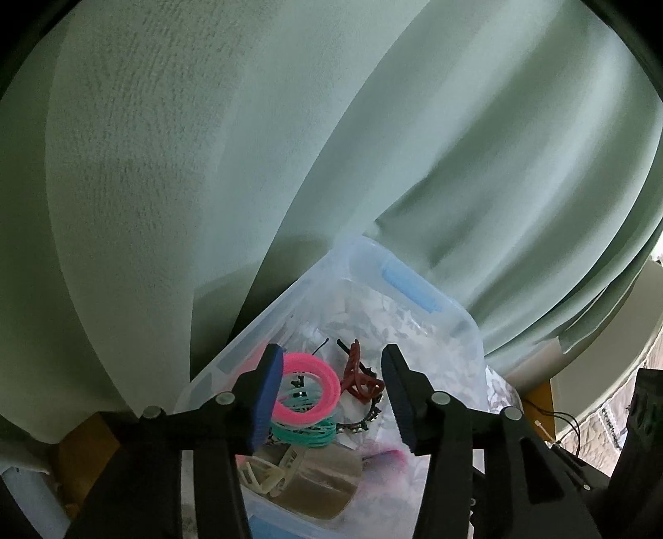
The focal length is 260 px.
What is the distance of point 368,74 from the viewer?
0.180m

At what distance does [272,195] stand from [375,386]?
27.2cm

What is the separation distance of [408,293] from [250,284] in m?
0.223

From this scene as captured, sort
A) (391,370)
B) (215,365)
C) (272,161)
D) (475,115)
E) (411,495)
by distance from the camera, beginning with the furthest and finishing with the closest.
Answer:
(475,115)
(411,495)
(272,161)
(215,365)
(391,370)

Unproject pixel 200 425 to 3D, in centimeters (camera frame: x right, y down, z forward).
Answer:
(-4.1, 4.4, 6.4)

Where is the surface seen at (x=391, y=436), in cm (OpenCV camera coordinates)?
(8.5, 21.0, 30.3)

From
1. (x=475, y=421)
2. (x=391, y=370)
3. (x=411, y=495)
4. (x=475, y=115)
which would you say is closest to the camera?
(x=475, y=421)

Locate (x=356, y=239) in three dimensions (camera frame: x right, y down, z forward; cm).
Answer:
(3.0, -5.3, 29.1)

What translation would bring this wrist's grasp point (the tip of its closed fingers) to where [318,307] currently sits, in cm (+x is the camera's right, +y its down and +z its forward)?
(-1.9, 0.2, 29.5)

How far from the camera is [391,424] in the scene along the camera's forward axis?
0.318m

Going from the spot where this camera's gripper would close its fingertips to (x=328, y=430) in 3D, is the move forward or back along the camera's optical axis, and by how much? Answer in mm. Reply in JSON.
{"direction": "forward", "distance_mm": 66}

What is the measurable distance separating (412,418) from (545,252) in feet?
1.604

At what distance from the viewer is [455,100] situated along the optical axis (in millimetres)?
265

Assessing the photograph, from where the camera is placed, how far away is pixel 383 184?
370mm

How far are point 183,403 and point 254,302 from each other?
377 millimetres

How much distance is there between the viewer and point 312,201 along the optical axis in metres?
0.378

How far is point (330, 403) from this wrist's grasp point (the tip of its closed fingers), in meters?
0.086

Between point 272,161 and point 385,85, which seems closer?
point 272,161

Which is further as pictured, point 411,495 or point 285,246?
point 285,246

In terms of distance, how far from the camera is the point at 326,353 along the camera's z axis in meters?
0.364

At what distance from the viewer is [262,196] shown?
23.7 cm

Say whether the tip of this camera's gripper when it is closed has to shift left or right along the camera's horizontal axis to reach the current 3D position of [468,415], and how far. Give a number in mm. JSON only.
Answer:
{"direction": "right", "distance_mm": 43}

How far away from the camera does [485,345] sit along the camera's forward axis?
1.632 feet

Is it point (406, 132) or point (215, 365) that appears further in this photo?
point (406, 132)

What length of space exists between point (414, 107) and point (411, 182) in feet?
0.468

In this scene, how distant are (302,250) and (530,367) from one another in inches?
25.42

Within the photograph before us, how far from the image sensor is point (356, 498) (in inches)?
8.53
